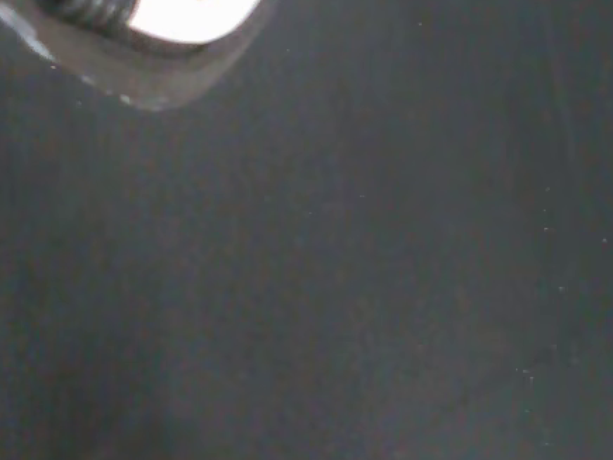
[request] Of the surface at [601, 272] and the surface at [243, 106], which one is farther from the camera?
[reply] surface at [601, 272]
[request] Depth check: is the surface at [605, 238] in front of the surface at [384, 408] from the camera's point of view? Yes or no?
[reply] No.
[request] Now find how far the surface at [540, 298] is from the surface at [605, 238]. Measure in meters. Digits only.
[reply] 0.083
